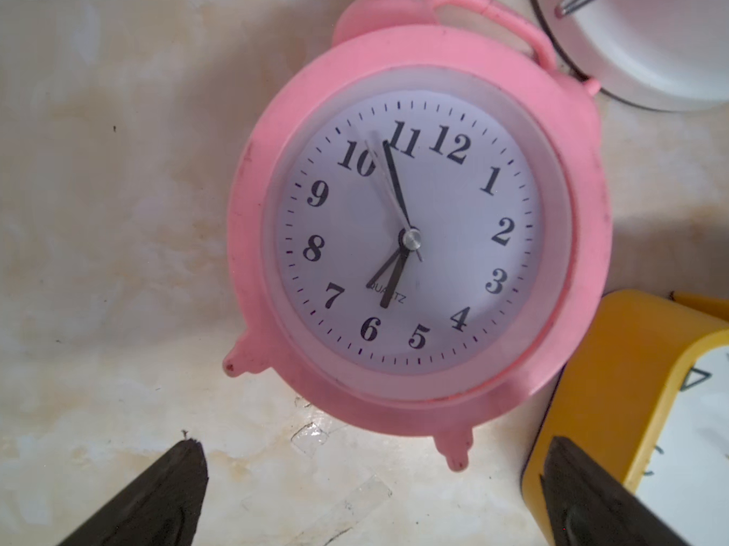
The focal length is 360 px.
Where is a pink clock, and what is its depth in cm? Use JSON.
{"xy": [419, 216], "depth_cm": 10.9}
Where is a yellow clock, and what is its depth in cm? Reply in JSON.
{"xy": [721, 400], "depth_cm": 11.2}
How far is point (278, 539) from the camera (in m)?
0.149
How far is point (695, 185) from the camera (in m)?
0.133
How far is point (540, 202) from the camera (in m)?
0.105
